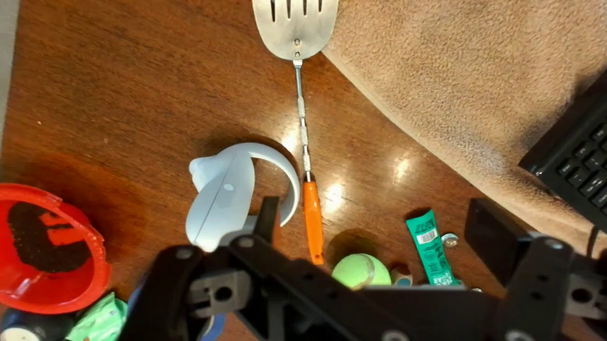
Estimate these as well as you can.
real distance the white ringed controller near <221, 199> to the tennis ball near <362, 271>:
16.5 cm
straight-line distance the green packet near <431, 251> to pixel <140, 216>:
31.7 cm
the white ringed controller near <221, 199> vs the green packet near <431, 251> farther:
the green packet
